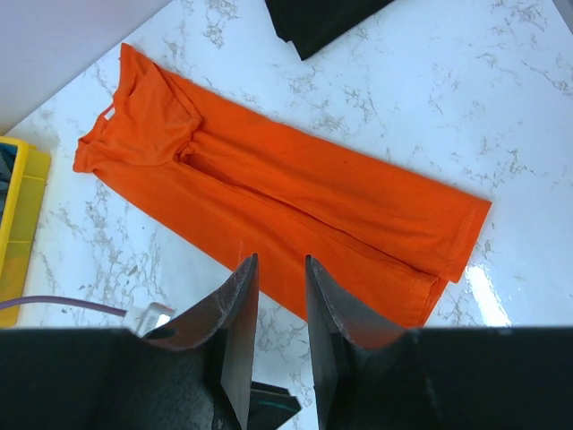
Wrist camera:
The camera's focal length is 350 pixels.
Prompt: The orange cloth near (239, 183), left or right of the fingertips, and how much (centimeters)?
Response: Left 5.8 cm

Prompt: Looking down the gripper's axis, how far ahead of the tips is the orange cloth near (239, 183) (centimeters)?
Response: ~26.4 cm

